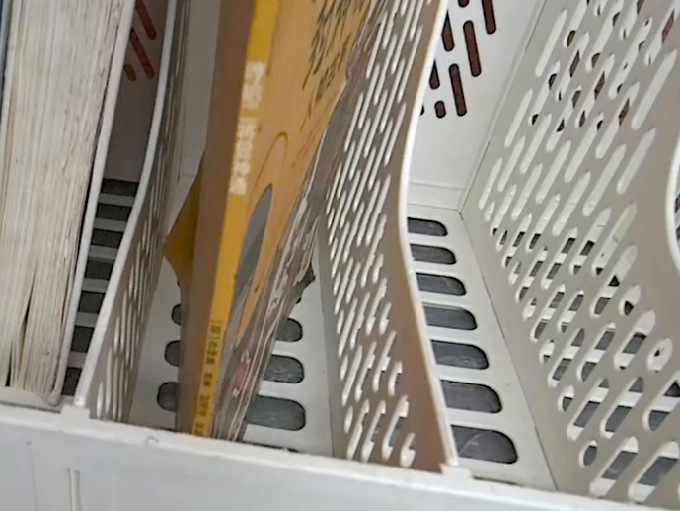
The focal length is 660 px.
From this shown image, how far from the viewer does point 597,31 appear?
1.003ft

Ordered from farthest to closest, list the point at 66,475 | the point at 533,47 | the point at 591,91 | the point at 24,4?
the point at 533,47 > the point at 591,91 > the point at 24,4 > the point at 66,475

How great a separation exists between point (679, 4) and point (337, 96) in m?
0.125

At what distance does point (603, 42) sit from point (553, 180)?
1.96 inches

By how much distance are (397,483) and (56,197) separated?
121mm

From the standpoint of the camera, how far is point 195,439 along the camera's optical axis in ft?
0.448

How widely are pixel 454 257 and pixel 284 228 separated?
18.8cm

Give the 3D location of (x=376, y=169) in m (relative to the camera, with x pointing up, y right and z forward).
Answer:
(0.027, 0.009, 0.247)

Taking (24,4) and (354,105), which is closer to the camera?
(24,4)

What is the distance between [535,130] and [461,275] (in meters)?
0.067

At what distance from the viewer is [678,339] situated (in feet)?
0.756

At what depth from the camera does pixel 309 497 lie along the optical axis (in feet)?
0.471

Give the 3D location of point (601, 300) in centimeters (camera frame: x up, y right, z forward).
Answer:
(-1.7, 8.8, 27.5)

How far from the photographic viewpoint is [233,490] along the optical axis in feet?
0.464

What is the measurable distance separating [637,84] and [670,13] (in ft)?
0.070

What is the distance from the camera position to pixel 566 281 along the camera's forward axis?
28.9cm

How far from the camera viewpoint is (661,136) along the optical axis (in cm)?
25.8

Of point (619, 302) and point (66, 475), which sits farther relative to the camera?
point (619, 302)

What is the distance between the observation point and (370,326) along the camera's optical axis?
0.758 ft

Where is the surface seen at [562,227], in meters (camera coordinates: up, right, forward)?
(0.008, 0.082, 0.303)

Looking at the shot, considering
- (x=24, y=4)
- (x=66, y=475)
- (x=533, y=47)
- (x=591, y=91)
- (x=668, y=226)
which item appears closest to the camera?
(x=66, y=475)

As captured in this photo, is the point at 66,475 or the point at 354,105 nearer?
the point at 66,475

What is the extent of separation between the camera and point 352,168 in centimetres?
27.5
